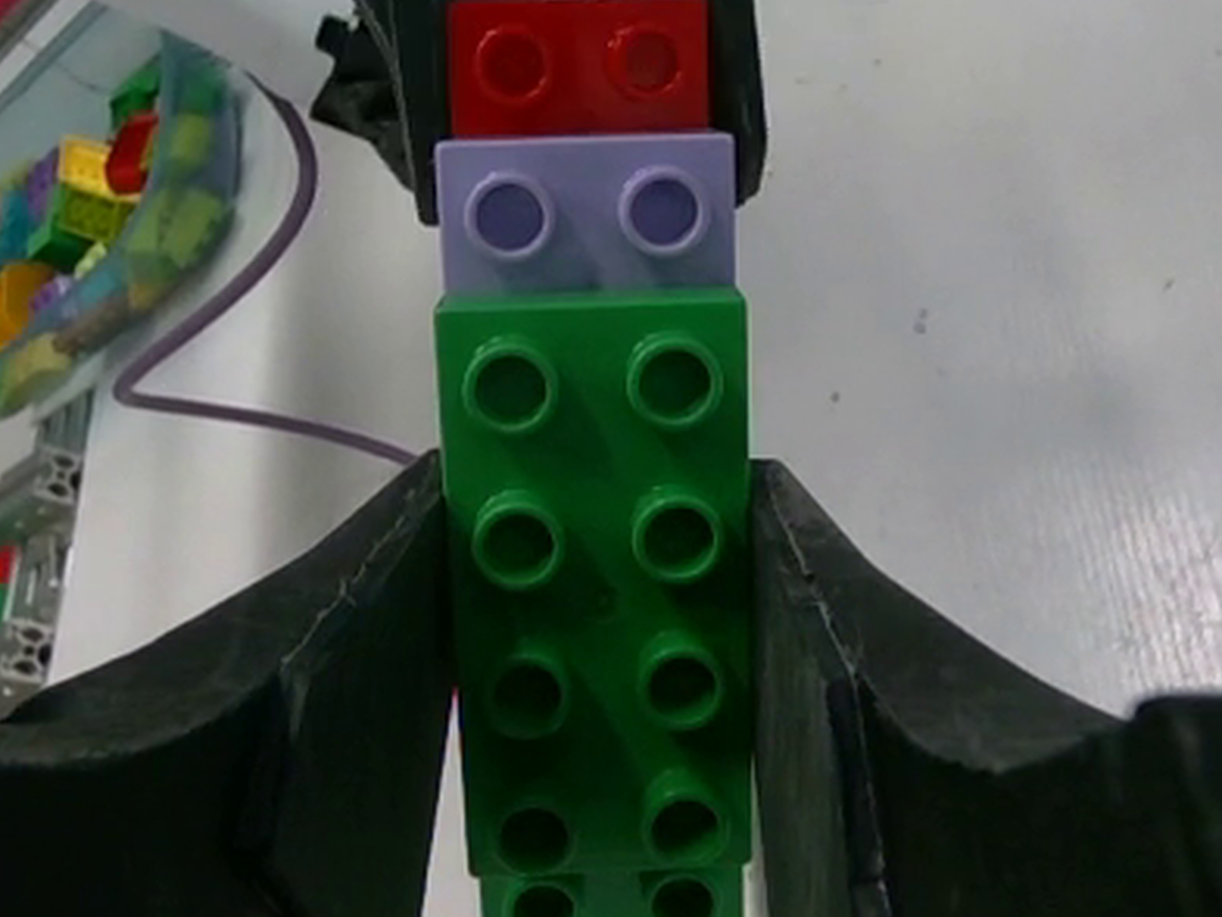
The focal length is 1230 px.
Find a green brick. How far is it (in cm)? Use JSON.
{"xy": [596, 435], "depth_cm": 12.6}
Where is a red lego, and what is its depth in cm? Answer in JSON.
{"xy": [540, 67], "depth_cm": 14.3}
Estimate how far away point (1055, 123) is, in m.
0.413
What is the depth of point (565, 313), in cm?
12.4
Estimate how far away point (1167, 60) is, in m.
0.393
